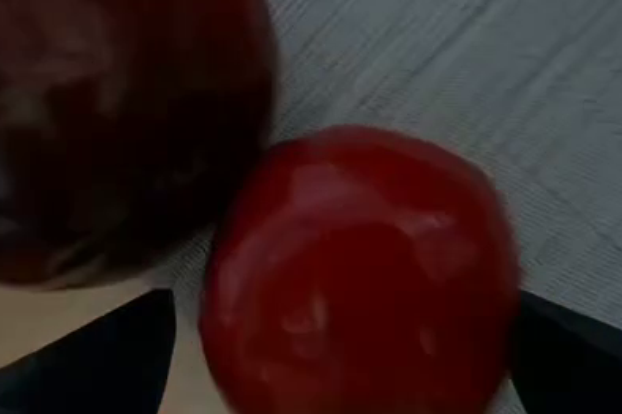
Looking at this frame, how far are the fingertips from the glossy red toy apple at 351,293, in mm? 26 millimeters
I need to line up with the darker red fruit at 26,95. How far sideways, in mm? 48 millimeters to the left
